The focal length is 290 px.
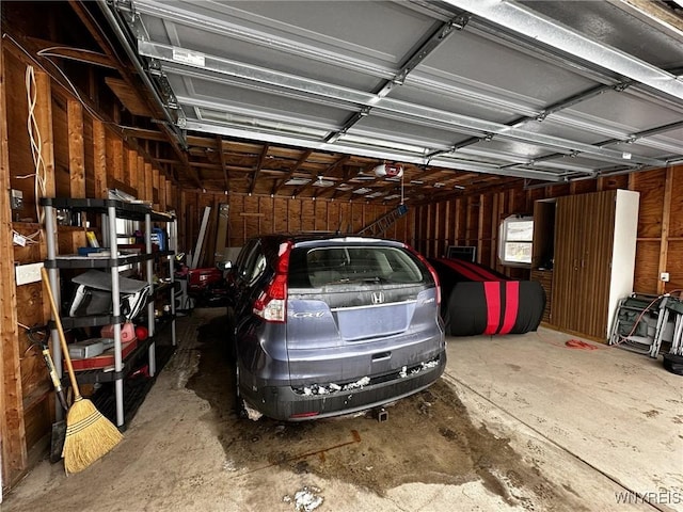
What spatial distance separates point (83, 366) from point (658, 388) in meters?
5.06

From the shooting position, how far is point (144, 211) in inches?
101

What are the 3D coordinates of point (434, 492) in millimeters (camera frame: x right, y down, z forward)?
(518, 1310, 1611)

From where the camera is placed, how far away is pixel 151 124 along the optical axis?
3.71 metres

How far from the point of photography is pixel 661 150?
11.5 ft

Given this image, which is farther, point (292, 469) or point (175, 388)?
point (175, 388)

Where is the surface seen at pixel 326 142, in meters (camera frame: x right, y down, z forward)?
(-0.18, -1.30, 3.33)

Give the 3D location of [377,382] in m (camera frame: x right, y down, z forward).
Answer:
(0.23, 0.81, 1.86)

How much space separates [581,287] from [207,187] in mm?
8263

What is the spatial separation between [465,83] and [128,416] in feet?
11.5

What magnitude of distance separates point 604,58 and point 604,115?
1214 mm

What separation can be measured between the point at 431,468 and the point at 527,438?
2.70 feet

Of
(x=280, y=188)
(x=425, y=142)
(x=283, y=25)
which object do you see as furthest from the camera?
(x=280, y=188)

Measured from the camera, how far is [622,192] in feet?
13.8

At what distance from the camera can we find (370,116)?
2.71 m

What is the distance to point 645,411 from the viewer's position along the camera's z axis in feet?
8.11

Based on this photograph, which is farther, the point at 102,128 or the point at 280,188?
the point at 280,188

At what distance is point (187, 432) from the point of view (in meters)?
2.09

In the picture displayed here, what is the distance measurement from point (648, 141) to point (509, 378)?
2.92 meters

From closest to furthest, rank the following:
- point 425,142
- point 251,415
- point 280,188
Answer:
point 251,415, point 425,142, point 280,188

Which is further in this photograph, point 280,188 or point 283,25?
point 280,188

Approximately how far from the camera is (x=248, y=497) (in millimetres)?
1552

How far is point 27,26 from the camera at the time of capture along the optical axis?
1926 millimetres
